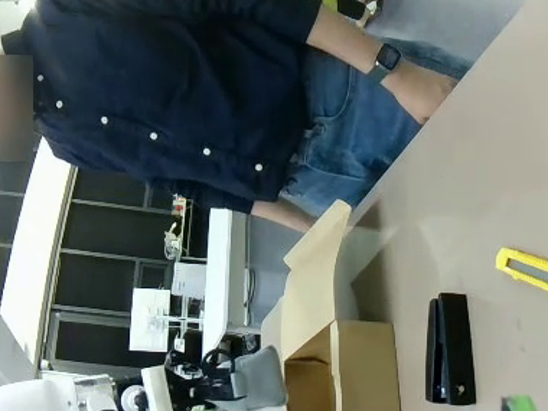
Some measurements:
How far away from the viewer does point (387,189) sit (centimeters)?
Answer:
I'd say 76.7 cm.
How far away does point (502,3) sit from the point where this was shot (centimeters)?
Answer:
Depth: 185.4 cm.
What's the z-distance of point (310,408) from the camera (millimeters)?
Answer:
The depth is 827 mm.
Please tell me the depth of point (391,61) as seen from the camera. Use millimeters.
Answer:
It's roughly 755 mm from the lens.
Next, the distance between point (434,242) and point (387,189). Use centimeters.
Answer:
They're about 17.2 cm apart.
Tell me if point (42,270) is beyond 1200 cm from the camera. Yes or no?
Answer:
no
